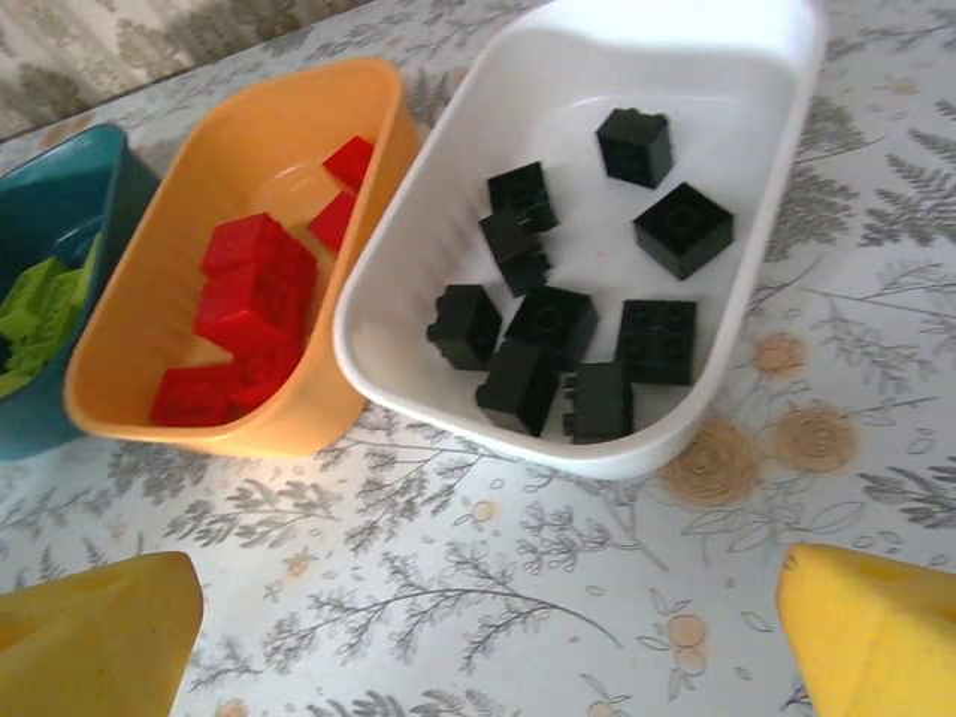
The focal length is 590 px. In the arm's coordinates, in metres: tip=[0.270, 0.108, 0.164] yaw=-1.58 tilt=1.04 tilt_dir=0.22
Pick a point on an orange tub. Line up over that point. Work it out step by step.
Orange tub: at (283, 133)
Going straight down, the gripper lands at: (635, 655)
Gap right in the image ≈ -0.182 m
Gap up in the image ≈ 0.327 m
Image right, in the arm's axes = (cos(yaw), sin(yaw)) = (cos(-1.58), sin(-1.58)) = (-0.009, -1.000)
Image up, in the arm's axes = (-sin(yaw), cos(yaw)) = (1.000, -0.009)
Move = gap right × image right + gap up × image up = -0.182 × (-0.009, -1.000) + 0.327 × (1.000, -0.009) = (0.329, 0.179) m
Target = tip + move = (0.270, 0.108) + (0.329, 0.179) = (0.599, 0.287) m
Length of the move = √(0.329² + 0.179²) = 0.375 m
Already lined up (within 0.02 m)? 0.375 ≥ 0.02, so no
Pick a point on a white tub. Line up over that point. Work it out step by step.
White tub: at (716, 60)
Going straight down, the gripper lands at: (635, 655)
Gap right in the image ≈ 0.089 m
Gap up in the image ≈ 0.268 m
Image right, in the arm's axes = (cos(yaw), sin(yaw)) = (cos(-1.58), sin(-1.58)) = (-0.009, -1.000)
Image up, in the arm's axes = (-sin(yaw), cos(yaw)) = (1.000, -0.009)
Move = gap right × image right + gap up × image up = 0.089 × (-0.009, -1.000) + 0.268 × (1.000, -0.009) = (0.267, -0.091) m
Target = tip + move = (0.270, 0.108) + (0.267, -0.091) = (0.537, 0.017) m
Length of the move = √(0.267² + (-0.091)²) = 0.282 m
Already lined up (within 0.02 m)? 0.282 ≥ 0.02, so no
